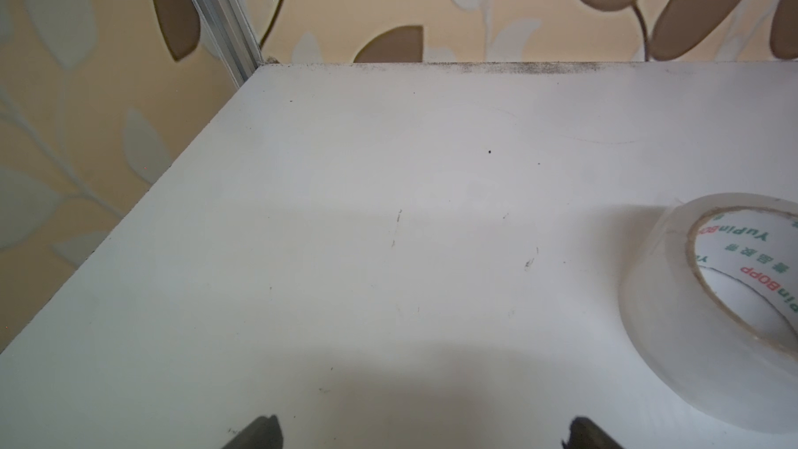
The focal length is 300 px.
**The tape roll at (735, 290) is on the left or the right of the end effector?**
Confirmed: right.

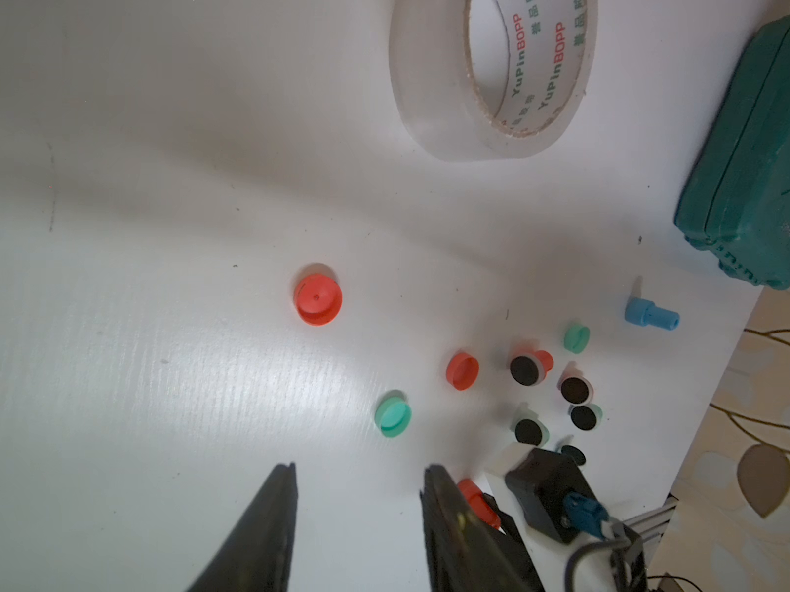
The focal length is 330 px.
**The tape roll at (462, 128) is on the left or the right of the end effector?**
Confirmed: right.

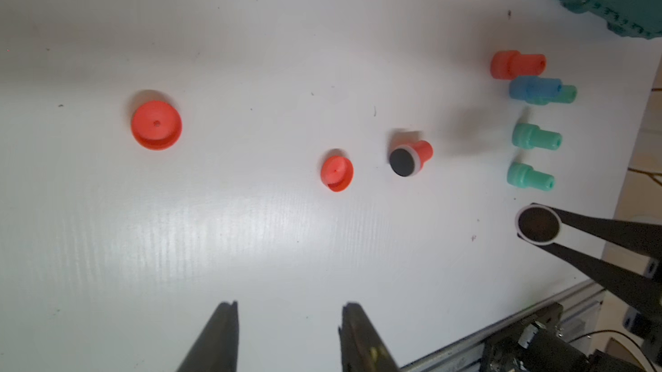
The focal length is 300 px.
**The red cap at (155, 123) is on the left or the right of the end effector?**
Confirmed: left.

